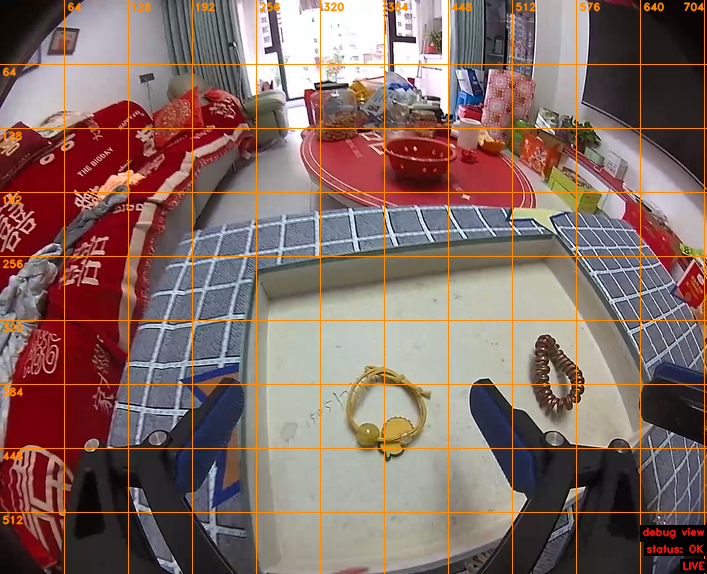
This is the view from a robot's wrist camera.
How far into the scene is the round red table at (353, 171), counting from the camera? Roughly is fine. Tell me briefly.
Roughly 0.65 m from the viewpoint.
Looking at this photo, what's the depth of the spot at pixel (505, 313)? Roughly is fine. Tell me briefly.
0.20 m, roughly.
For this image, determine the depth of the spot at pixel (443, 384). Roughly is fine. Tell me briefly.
It's roughly 0.17 m from the lens.
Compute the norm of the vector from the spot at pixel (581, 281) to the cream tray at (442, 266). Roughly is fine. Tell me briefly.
About 0.14 m apart.
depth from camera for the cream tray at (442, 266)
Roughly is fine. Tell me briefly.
Somewhere near 0.23 m.
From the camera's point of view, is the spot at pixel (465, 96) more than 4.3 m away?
Nope
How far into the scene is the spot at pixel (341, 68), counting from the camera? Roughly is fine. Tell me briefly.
Roughly 3.03 m.
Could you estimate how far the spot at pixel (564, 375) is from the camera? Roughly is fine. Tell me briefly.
Estimated at 0.16 m.
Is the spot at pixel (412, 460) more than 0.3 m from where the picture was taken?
Nope
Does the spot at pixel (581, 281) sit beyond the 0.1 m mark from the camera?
Yep
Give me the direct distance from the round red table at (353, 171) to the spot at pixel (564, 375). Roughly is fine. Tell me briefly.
Around 0.65 m, point to point.
